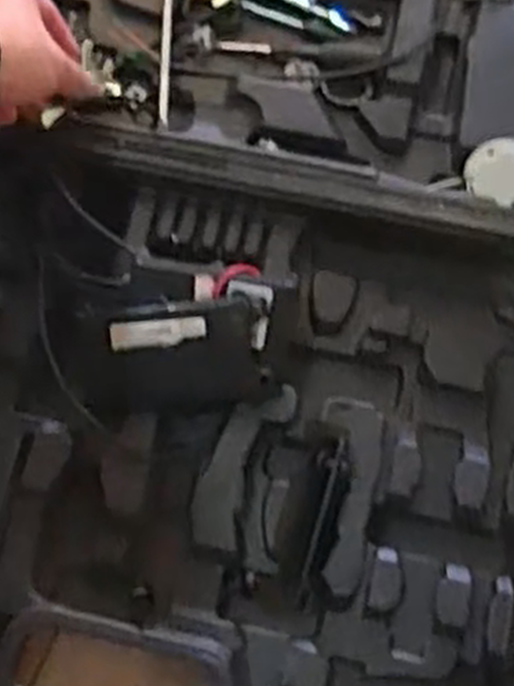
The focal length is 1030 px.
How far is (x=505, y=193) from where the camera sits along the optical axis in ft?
2.114

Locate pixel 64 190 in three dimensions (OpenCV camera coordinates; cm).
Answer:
(-11.8, -9.3, 62.1)

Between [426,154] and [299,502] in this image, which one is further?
[426,154]

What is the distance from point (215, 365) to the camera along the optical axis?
582mm

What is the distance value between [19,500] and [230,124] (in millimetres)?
270

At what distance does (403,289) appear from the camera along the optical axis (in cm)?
63.8

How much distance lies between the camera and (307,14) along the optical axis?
688mm

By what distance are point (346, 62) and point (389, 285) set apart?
0.153 m

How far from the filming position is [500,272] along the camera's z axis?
24.48 inches

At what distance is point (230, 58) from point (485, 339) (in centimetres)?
25.0

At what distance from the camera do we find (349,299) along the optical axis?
628mm

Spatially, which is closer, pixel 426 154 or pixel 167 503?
pixel 167 503

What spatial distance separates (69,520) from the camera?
1.943 feet

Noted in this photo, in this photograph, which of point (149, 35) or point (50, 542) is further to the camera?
point (149, 35)

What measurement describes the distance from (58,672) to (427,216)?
33.4 cm

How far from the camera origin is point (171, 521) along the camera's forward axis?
0.602m

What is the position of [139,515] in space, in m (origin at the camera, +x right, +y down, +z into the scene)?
(-0.067, 0.098, 0.588)

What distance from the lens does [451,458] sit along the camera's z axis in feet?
1.966

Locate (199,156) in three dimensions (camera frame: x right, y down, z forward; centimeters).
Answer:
(-3.6, -11.4, 62.4)

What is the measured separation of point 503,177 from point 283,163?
13.9 cm

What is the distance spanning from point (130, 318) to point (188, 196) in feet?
0.301
